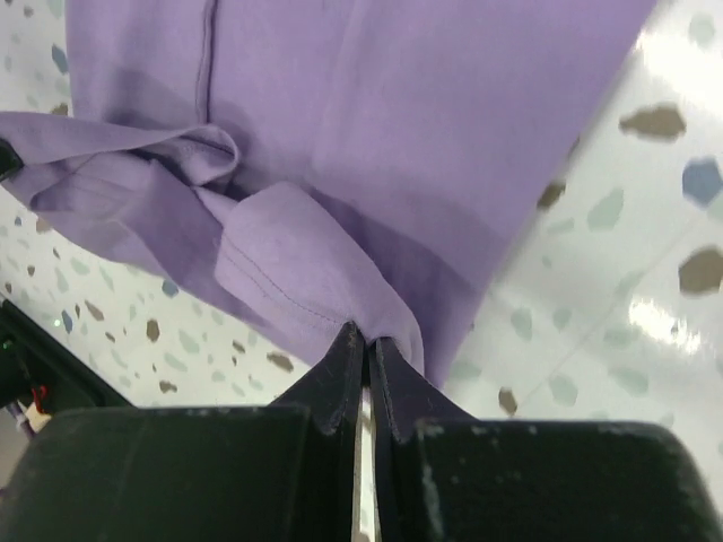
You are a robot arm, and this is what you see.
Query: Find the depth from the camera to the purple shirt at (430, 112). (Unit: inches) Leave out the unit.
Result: 6.8
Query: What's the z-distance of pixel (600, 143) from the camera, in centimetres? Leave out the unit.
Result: 15.8
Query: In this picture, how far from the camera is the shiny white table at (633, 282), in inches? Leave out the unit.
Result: 6.7
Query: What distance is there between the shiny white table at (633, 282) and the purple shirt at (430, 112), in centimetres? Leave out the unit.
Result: 10.2
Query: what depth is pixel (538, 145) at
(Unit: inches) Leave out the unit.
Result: 6.3
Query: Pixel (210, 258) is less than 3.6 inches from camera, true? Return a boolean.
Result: False
